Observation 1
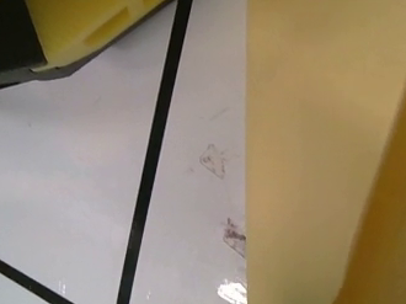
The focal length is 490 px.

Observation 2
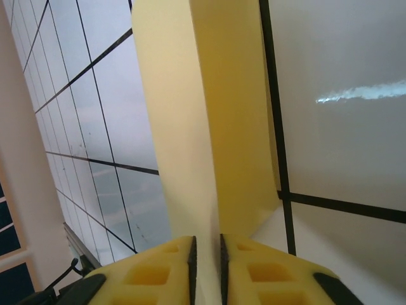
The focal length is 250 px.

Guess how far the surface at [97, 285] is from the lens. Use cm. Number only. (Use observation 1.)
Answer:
12.4
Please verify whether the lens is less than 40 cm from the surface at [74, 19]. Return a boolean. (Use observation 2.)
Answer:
true
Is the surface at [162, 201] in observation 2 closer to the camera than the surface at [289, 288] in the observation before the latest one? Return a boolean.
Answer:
false
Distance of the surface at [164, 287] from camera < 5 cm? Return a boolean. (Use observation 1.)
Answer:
false
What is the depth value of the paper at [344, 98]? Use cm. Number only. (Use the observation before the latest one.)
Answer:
8.6
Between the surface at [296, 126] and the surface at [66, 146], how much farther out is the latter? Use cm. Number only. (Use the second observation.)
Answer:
33.3
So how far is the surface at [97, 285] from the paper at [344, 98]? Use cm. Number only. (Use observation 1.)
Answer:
7.8
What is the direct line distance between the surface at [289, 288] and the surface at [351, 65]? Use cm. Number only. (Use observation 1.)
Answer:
4.3
